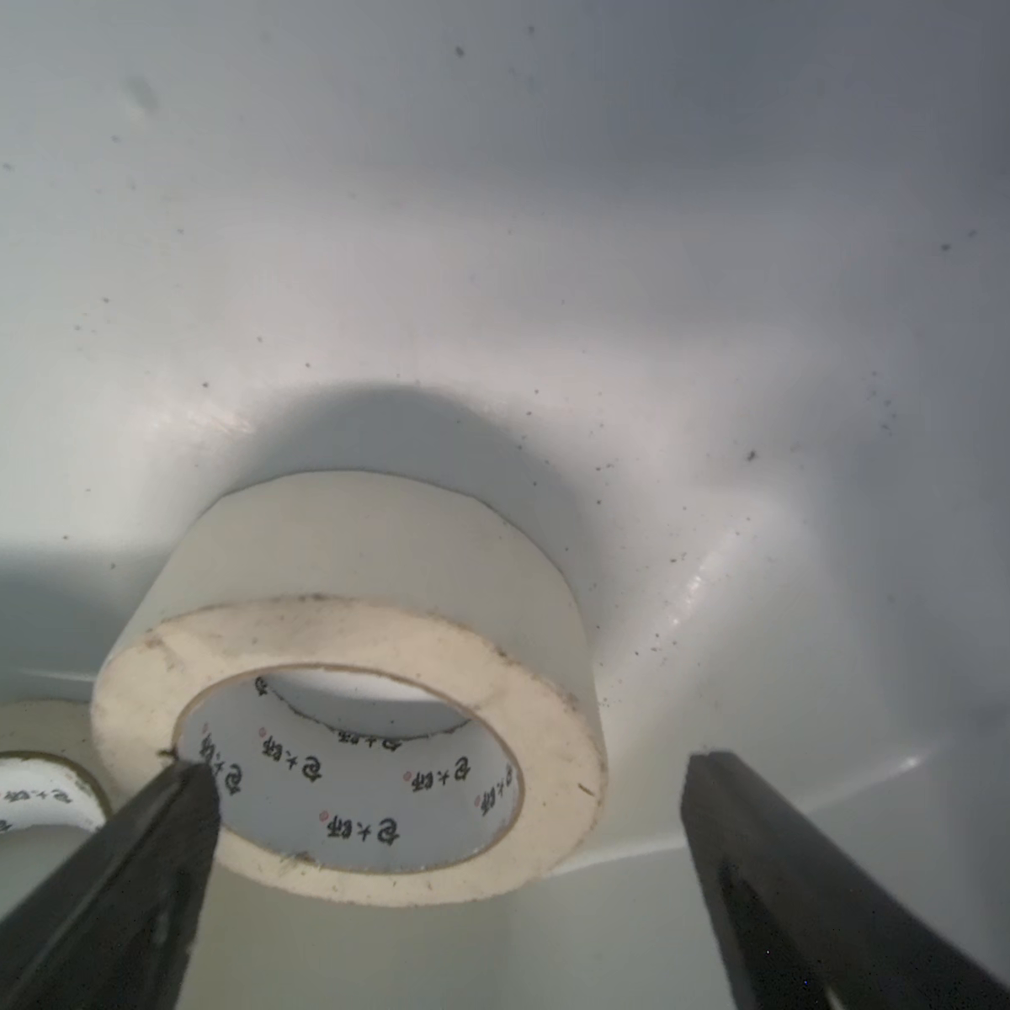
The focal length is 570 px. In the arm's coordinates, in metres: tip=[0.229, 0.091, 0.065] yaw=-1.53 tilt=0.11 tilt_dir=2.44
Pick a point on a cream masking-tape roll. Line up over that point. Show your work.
Cream masking-tape roll: at (353, 654)
Spot straight below the gripper: (447, 711)
Gap right in the picture ≈ -0.017 m
Gap up in the picture ≈ 0.015 m
Picture right, in the arm's axes = (cos(yaw), sin(yaw)) = (cos(-1.53), sin(-1.53)) = (0.041, -0.999)
Picture up, in the arm's axes = (-sin(yaw), cos(yaw)) = (0.999, 0.041)
Move = gap right · picture right + gap up · picture up = -0.017 · (0.041, -0.999) + 0.015 · (0.999, 0.041) = (0.014, 0.018) m
Goal = tip + move = (0.229, 0.091) + (0.014, 0.018) = (0.243, 0.109) m
Length of the move = √(0.014² + 0.018²) = 0.023 m
Lined up before the move (within 0.02 m)? 0.023 ≥ 0.02, so no
